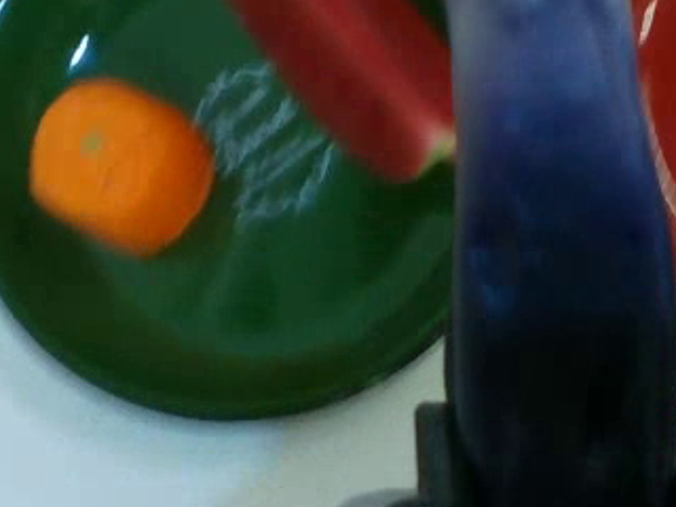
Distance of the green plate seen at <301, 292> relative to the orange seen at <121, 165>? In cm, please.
~8.3 cm
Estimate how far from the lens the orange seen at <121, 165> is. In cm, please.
~44.9 cm
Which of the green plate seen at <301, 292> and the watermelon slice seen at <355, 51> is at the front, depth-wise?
The watermelon slice
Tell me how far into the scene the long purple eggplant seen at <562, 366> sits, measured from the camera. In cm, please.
~14.6 cm
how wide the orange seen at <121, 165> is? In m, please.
~0.067 m
